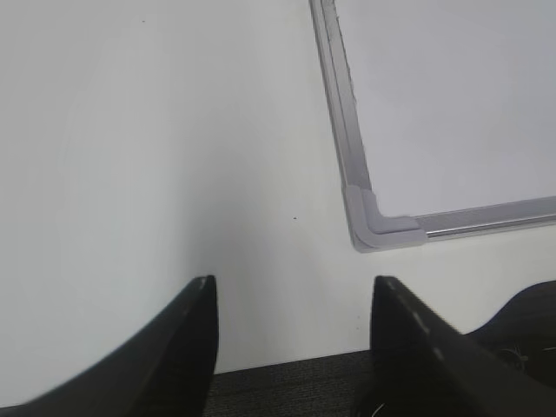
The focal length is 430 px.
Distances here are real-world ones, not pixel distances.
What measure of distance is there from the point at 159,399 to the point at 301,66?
32.3cm

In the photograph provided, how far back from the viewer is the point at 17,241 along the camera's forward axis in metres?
0.344

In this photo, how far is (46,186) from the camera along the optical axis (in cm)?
35.5

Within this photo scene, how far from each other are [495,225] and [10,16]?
46.3 centimetres

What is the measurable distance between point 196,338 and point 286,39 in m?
0.319

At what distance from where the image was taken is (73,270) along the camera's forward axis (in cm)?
33.2

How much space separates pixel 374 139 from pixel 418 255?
0.094 metres

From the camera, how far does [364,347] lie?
0.968 feet

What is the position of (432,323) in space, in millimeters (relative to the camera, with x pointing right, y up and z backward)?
(32, -27, -90)

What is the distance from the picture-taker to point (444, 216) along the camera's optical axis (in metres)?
0.312

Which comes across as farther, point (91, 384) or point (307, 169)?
point (307, 169)

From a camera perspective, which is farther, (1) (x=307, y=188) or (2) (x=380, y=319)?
(1) (x=307, y=188)

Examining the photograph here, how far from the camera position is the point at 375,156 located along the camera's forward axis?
32.9cm

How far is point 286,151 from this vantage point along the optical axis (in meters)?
0.340

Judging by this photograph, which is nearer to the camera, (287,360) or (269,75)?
(287,360)

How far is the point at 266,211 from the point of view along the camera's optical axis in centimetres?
32.9

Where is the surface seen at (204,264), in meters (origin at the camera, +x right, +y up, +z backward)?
(-0.055, -0.053, -0.323)

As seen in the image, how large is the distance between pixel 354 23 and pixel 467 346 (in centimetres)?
33.0

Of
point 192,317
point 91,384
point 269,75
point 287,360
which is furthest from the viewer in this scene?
point 269,75

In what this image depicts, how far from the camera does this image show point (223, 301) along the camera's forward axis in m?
0.314

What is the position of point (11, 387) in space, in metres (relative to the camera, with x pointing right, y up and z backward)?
(-0.193, -0.140, -0.311)

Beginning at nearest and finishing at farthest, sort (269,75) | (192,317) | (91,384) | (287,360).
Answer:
(91,384) < (192,317) < (287,360) < (269,75)

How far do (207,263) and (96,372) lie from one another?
9.87 inches
